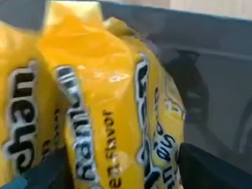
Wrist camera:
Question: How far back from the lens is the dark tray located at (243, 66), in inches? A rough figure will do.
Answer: 7 in

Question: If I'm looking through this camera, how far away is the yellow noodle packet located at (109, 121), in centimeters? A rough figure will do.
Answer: 8 cm

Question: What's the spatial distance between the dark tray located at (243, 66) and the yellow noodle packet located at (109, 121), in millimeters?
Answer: 138 mm

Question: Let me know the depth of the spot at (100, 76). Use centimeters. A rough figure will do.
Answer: 8 cm

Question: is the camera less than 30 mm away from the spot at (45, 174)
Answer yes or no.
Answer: no

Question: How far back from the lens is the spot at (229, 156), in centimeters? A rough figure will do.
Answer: 19 cm

